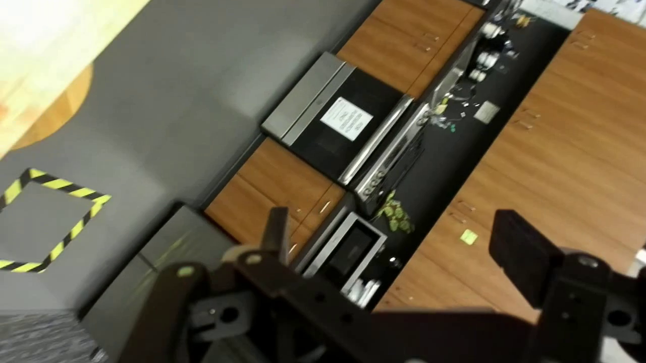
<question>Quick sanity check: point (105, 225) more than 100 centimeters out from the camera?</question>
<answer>Yes</answer>
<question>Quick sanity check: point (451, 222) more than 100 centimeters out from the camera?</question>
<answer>Yes</answer>
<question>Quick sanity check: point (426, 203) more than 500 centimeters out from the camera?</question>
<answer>No</answer>
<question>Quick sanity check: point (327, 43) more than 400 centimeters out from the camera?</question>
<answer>No</answer>
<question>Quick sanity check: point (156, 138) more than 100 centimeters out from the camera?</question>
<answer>Yes</answer>
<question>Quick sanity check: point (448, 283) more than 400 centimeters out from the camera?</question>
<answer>No</answer>
